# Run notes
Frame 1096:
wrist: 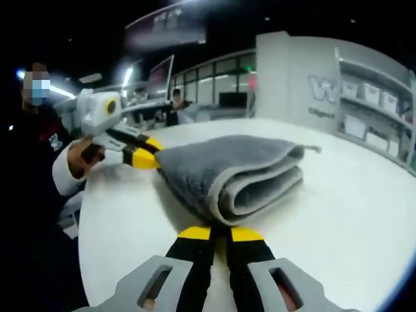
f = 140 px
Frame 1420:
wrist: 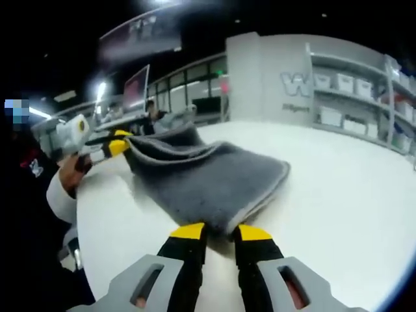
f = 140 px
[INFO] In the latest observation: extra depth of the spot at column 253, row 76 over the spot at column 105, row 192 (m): 2.05
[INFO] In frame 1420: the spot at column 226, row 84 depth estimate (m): 2.52
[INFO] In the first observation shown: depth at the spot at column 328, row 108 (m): 1.71
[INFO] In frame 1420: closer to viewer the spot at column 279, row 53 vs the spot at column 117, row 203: spot at column 117, row 203
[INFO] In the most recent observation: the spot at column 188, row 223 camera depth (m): 0.13
